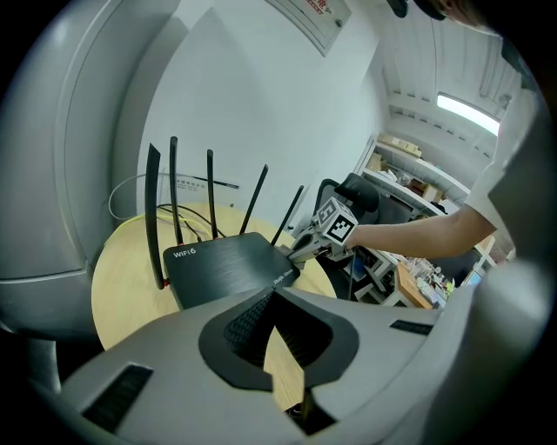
Tell me if pixel (320, 199) is beyond 1 m from the camera. (Y/N)
N
Estimate the distance between the camera and pixel (196, 284). (Unit: metres)
0.170 m
Distance from camera to pixel (177, 200): does it exceed 0.29 m? (Y/N)
Y
Looking at this photo, what's the depth of pixel (312, 125) in metres?
0.604 m
Depth reading at pixel (256, 320) in metres?
0.076 m
Compute the depth of pixel (302, 171) in camera coordinates. (Unit: metres)
0.764 m
For the log: distance between pixel (177, 200) and pixel (320, 199) in metres?
0.810 m
